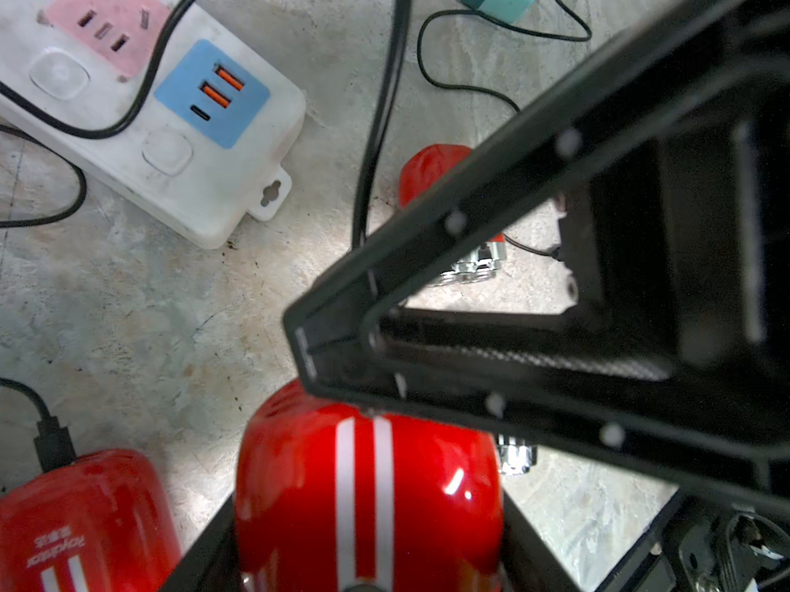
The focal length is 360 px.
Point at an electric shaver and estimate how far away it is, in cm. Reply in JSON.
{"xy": [361, 499], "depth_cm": 6.3}
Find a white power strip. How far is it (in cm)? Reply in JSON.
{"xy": [196, 189], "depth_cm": 14.2}
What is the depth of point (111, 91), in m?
0.137
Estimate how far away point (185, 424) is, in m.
0.157
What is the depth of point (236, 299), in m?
0.170
